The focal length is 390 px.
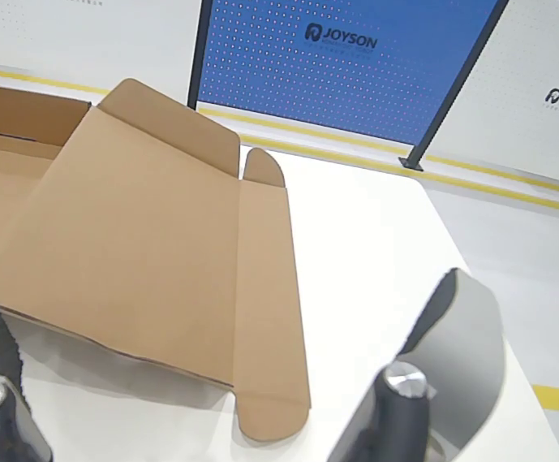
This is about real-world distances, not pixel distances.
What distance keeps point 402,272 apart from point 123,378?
0.335 metres

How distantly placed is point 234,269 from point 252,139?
2.071m

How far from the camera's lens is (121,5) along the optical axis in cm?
206.2

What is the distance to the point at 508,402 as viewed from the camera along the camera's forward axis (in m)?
0.374

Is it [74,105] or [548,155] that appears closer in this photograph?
[74,105]

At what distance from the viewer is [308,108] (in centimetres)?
252.6

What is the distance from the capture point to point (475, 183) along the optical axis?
107.40 inches

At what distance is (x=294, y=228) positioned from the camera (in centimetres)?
48.5

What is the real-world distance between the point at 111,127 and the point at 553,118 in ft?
9.344

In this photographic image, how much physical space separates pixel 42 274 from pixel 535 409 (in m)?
0.442

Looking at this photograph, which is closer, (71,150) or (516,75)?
(71,150)

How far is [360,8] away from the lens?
2.193 meters

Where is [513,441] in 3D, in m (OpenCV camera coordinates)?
(0.197, 0.176, 0.342)

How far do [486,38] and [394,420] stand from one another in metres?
2.680

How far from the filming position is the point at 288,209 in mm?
504

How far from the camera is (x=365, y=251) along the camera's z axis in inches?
19.28

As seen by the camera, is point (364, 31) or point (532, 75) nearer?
point (364, 31)

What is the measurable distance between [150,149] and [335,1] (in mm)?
2062

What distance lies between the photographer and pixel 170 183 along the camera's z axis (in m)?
0.428

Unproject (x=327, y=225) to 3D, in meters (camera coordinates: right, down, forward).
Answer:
(0.059, -0.006, 0.510)

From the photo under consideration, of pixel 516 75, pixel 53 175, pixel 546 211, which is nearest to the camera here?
pixel 53 175

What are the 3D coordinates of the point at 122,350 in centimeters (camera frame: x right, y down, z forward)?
(-10.8, 8.4, 25.4)

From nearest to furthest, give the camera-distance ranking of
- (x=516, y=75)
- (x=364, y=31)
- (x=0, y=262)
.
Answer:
1. (x=0, y=262)
2. (x=364, y=31)
3. (x=516, y=75)
